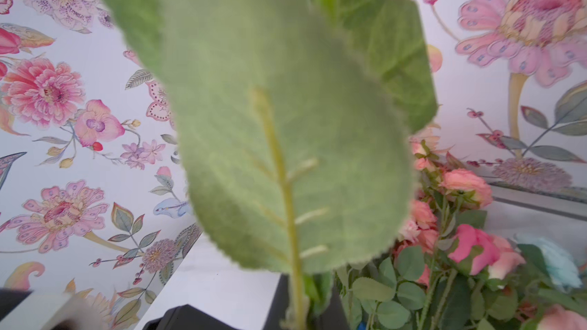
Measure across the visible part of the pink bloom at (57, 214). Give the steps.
Actual size ≈ 11.7 cm
Endpoints: (44, 189), (69, 237)
Size in the image = √((69 − 44)² + (237 − 189)²) = 54 px
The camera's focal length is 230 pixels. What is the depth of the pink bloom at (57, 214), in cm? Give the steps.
Distance = focal length × actual size / size in the image = 230 × 11.7 / 54 = 49.8 cm
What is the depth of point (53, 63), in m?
0.491
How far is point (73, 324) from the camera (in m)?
0.111
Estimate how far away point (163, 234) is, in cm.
68.6
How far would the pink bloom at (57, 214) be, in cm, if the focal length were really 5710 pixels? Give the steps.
Distance = focal length × actual size / size in the image = 5710 × 11.7 / 54 = 1237.2 cm
